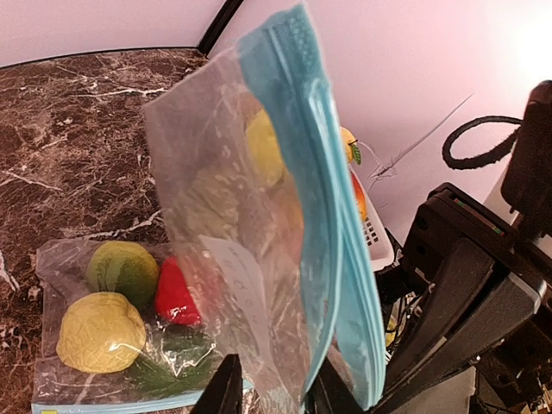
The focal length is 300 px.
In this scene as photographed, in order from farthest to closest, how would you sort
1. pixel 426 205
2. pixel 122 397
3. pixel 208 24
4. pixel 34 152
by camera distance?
pixel 208 24 → pixel 34 152 → pixel 122 397 → pixel 426 205

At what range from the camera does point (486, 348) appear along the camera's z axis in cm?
7.9

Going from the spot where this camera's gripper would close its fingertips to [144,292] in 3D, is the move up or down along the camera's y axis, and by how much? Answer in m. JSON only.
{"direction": "down", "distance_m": 0.024}

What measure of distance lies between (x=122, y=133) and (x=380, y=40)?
22.56 inches

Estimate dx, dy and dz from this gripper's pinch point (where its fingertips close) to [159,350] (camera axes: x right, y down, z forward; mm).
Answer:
(-101, 74, 141)

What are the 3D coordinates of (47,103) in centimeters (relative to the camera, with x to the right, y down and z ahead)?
(-33.6, -15.9, 34.4)

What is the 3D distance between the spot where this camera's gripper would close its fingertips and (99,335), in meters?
0.17

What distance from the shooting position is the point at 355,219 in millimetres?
65

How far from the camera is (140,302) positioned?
9.79 inches

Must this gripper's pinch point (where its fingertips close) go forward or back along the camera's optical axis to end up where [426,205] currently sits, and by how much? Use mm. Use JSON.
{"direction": "forward", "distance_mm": 31}

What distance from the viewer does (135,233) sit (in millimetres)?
337

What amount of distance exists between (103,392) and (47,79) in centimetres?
46.5

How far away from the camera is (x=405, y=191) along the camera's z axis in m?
0.69

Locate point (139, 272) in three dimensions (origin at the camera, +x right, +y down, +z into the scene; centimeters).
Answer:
(-11.7, 5.9, 24.7)

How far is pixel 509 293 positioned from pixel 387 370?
0.06 metres

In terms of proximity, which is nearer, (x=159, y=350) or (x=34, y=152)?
(x=159, y=350)

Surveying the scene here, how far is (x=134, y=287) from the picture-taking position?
0.24 m

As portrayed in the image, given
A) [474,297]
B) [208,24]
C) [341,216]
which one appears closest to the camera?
[341,216]

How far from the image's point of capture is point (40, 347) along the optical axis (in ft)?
0.66

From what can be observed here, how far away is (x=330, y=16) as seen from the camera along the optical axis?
0.60m

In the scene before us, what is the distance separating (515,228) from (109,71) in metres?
0.61

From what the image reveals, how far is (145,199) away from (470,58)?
0.69 meters

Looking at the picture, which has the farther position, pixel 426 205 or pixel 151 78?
pixel 151 78

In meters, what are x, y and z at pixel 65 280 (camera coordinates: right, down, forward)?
(-0.212, 0.076, 0.253)

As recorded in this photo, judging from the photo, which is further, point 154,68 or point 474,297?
point 154,68

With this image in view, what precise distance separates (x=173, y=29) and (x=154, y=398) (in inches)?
29.87

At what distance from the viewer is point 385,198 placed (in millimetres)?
721
